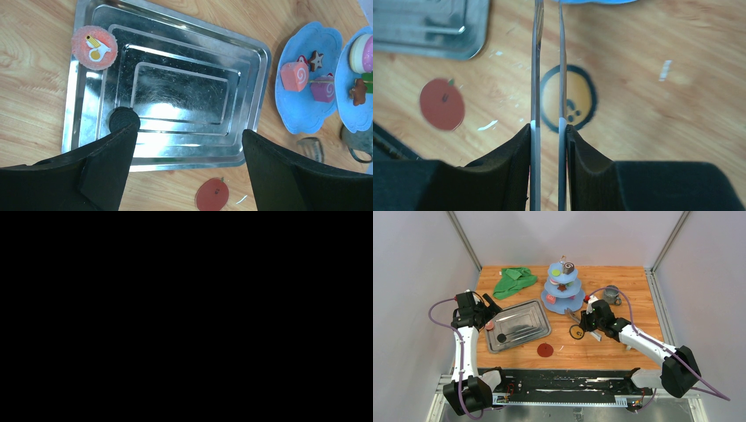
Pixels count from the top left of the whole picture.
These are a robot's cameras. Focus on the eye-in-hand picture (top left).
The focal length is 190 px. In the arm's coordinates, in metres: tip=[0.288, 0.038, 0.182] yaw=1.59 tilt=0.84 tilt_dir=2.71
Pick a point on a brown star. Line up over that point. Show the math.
Brown star: at (315, 60)
Spot straight below the gripper: (143, 105)
Offset right in the image ≈ 0.397 m
Offset up in the image ≈ 0.093 m
Image right, in the arm's axes = (cos(yaw), sin(yaw)) = (cos(1.59), sin(1.59)) = (-0.019, 1.000)
Image up, in the arm's axes = (-sin(yaw), cos(yaw)) = (-1.000, -0.019)
Move = offset right × image right + offset up × image up = 0.397 × (-0.019, 1.000) + 0.093 × (-1.000, -0.019) = (-0.101, 0.395) m
New position = tip + move = (0.288, 0.038) + (-0.101, 0.395) = (0.187, 0.433) m
Distance to move = √((-0.101)² + 0.395²) = 0.408 m
Lined up to begin with (within 0.02 m)? 0.408 ≥ 0.02, so no
